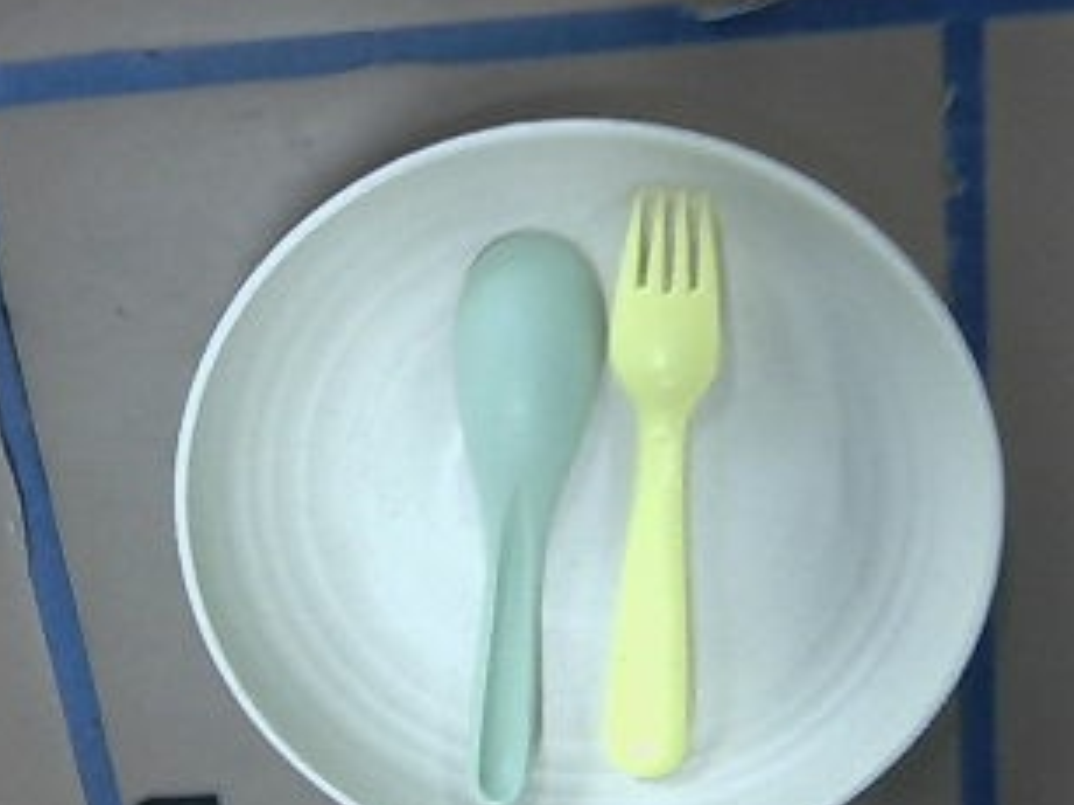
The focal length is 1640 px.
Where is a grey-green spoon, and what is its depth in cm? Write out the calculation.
Position in the image: (523, 477)
Opposite edges: (530, 232), (530, 785)
Span in the image = 785 − 232 = 553 px
True span ≈ 14.5 cm
Distance = focal length × true span ÷ span in the image = 1640 × 14.5 ÷ 553 = 43.0 cm
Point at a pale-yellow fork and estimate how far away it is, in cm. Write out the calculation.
Position in the image: (662, 544)
Opposite edges: (662, 779), (667, 191)
Span in the image = √((667 − 662)² + (779 − 191)²) = 588 px
True span ≈ 15.0 cm
Distance = focal length × true span ÷ span in the image = 1640 × 15.0 ÷ 588 = 41.8 cm
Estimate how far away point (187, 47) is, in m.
0.374
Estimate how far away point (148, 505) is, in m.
0.414
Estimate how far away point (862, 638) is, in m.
0.429
